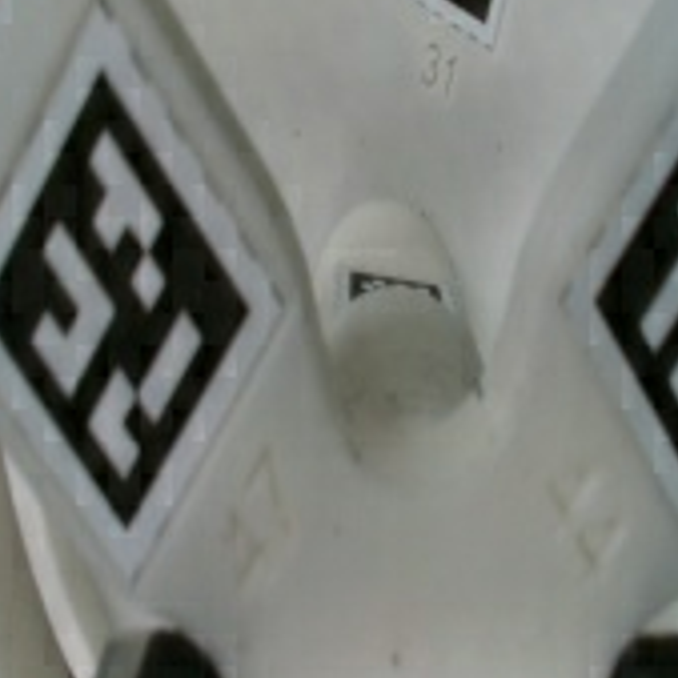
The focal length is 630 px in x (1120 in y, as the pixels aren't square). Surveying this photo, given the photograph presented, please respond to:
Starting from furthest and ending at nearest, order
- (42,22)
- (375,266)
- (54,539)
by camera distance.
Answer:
1. (54,539)
2. (375,266)
3. (42,22)

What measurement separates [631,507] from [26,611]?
16.6cm

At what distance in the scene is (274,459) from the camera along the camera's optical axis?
0.217 ft

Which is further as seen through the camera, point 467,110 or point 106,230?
point 467,110

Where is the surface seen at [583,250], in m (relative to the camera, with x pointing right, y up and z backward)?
(0.024, 0.005, -0.061)

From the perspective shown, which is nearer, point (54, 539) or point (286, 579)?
point (286, 579)

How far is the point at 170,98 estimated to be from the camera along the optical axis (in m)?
0.058

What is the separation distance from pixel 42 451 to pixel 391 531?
3.6 cm

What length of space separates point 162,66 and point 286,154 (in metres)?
0.113

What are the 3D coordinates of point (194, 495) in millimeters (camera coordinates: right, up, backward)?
(-15, -9, -66)

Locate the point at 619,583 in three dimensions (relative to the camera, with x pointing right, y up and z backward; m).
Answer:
(0.031, -0.015, -0.070)

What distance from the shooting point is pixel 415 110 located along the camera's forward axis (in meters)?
0.168

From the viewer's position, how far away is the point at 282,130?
16.9 centimetres

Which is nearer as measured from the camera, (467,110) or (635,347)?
(635,347)

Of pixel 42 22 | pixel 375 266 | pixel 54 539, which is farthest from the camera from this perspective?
pixel 54 539

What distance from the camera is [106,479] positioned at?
65mm

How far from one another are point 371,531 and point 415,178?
11.0cm

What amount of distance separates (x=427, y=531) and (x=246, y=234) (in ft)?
0.088

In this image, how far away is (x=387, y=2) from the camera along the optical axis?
163 millimetres

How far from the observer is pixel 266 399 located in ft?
0.212

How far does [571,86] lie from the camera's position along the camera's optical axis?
0.545ft

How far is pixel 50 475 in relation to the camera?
2.55 inches
